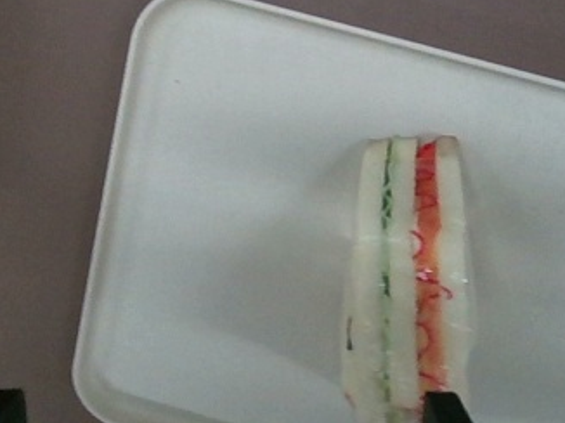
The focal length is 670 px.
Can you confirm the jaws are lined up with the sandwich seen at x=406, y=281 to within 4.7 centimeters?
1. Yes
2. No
2
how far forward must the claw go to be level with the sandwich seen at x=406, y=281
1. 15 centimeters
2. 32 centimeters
1
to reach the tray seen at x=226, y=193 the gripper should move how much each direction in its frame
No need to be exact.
2 centimeters to the left; 1 centimeter up; 21 centimeters forward
